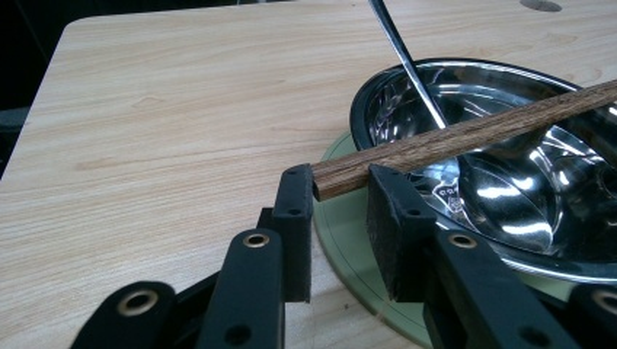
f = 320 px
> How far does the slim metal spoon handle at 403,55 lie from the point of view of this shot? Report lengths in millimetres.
Approximately 169 mm.
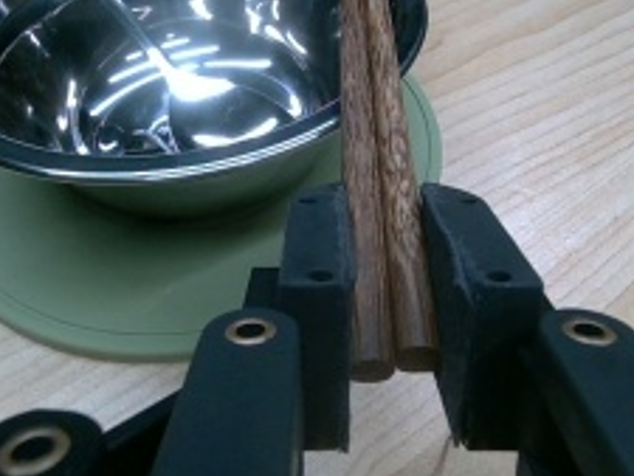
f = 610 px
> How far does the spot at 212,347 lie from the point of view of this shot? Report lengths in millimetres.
Approximately 68 mm.
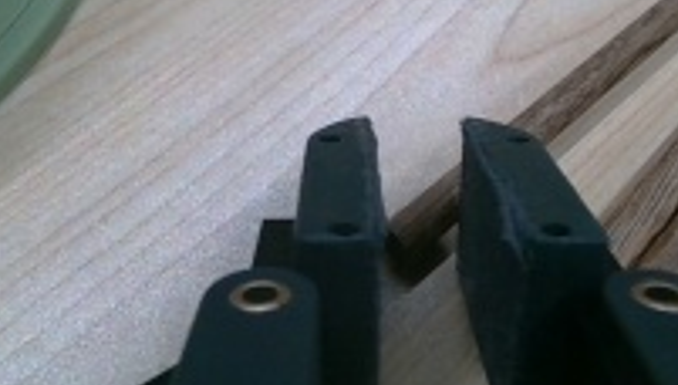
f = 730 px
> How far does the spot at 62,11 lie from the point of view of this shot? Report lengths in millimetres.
Approximately 131 mm.
